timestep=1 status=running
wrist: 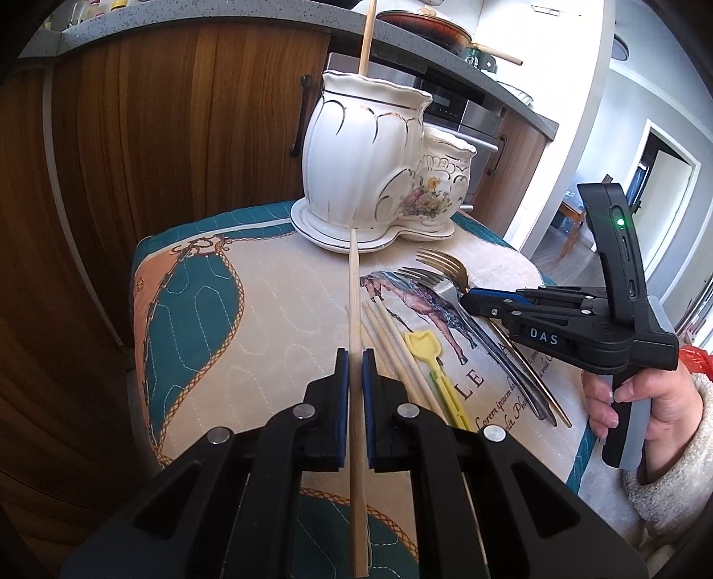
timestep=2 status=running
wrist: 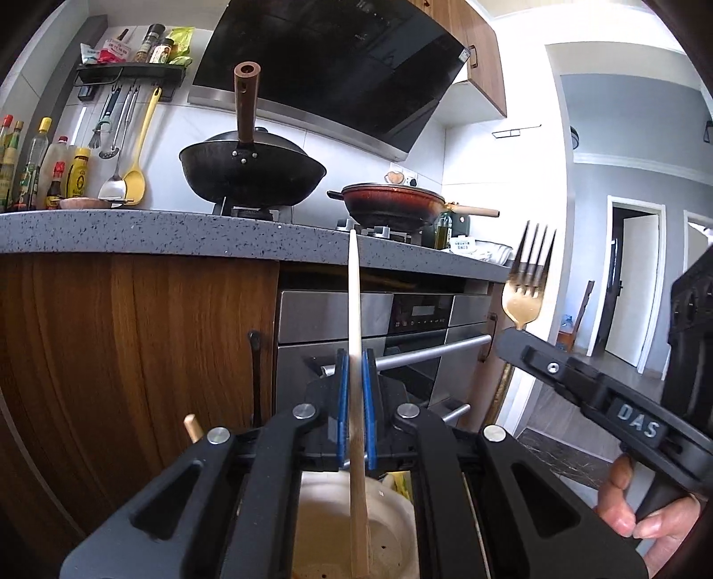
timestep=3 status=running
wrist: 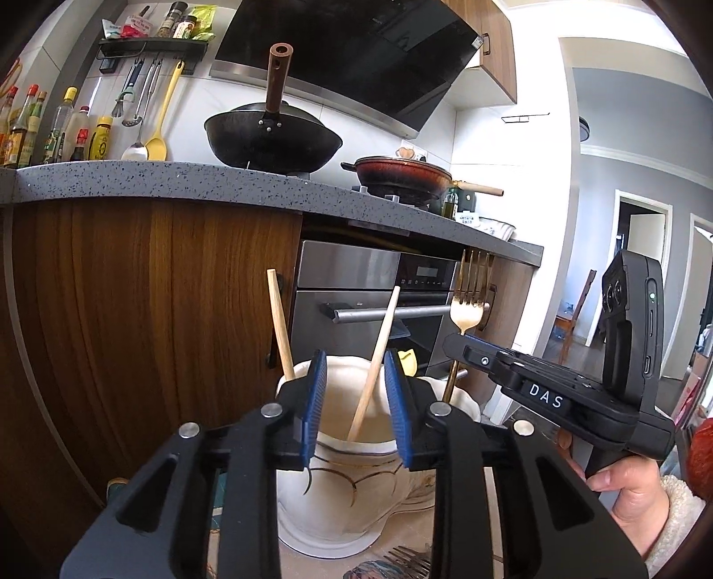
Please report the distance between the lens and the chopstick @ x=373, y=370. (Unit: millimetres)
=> From the lens, the chopstick @ x=373, y=370 is about 164 mm away.
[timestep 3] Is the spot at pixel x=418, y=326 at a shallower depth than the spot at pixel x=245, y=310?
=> No.
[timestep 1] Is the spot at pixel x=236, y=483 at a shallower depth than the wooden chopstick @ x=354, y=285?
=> Yes.
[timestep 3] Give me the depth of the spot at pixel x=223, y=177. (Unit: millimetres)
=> Relative to the camera, the spot at pixel x=223, y=177 sits at a depth of 278 mm.
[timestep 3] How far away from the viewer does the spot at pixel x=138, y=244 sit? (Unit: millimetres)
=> The spot at pixel x=138, y=244 lies at roughly 261 mm from the camera.
